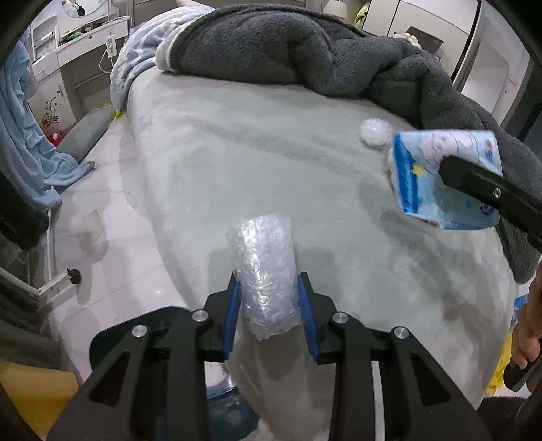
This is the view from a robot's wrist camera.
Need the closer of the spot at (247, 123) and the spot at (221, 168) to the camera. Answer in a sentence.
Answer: The spot at (221, 168) sits closer.
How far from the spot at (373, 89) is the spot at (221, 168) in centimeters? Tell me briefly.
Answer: Around 34.5 cm.
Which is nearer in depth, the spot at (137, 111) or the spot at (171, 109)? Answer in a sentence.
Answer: The spot at (171, 109) is nearer the lens.
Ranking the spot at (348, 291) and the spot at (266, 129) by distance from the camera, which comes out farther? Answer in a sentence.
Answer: That would be the spot at (266, 129).
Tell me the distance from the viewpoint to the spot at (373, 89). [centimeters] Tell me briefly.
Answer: Approximately 30.2 cm.
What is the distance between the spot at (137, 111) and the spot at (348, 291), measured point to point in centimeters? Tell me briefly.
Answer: Around 42.6 cm.
